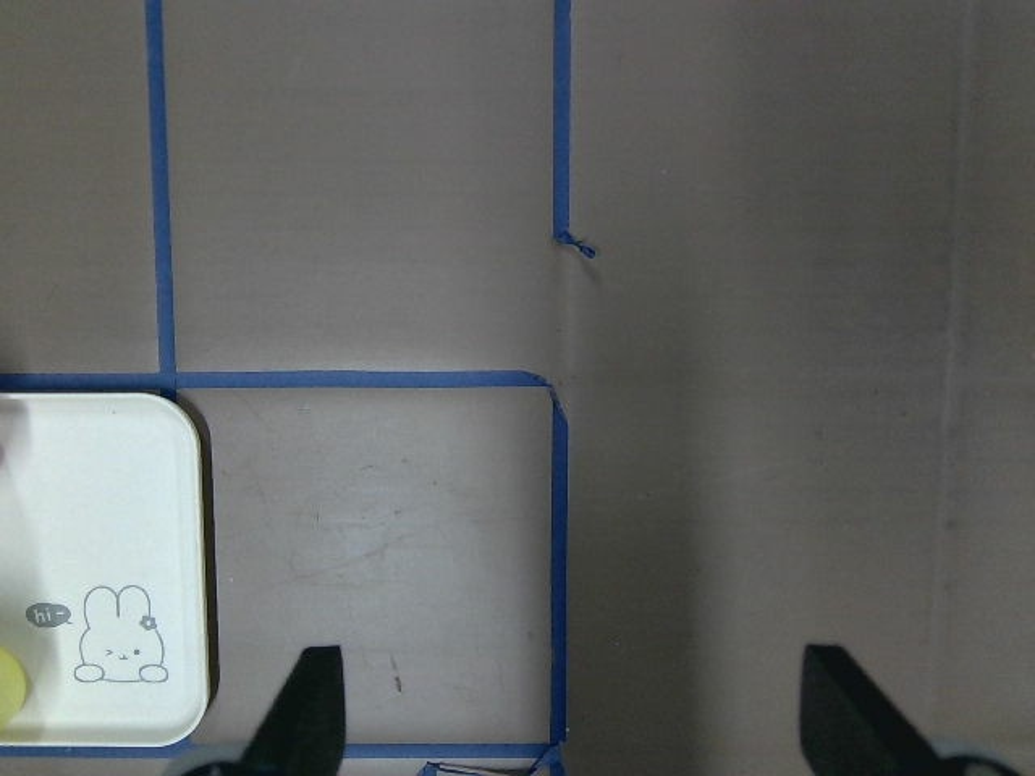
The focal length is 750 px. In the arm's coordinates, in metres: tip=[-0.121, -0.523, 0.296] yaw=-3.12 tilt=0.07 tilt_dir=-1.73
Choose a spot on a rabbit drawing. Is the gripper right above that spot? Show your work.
Rabbit drawing: pixel (120, 645)
Where the gripper would land: (539, 462)
Error right in the picture ≈ -0.267 m
Error up in the picture ≈ -0.112 m
Picture right, in the arm's axes = (cos(yaw), sin(yaw)) = (cos(-3.12), sin(-3.12)) = (-1.000, -0.022)
Picture up, in the arm's axes = (-sin(yaw), cos(yaw)) = (0.022, -1.000)
Move = error right · picture right + error up · picture up = -0.267 · (-1.000, -0.022) + (-0.112) · (0.022, -1.000) = (0.265, 0.118) m
Goal = tip + move = (-0.121, -0.523) + (0.265, 0.118) = (0.144, -0.405) m
Length of the move = √(0.265² + 0.118²) = 0.290 m
Lined up (within 0.02 m)? 0.290 ≥ 0.02, so no
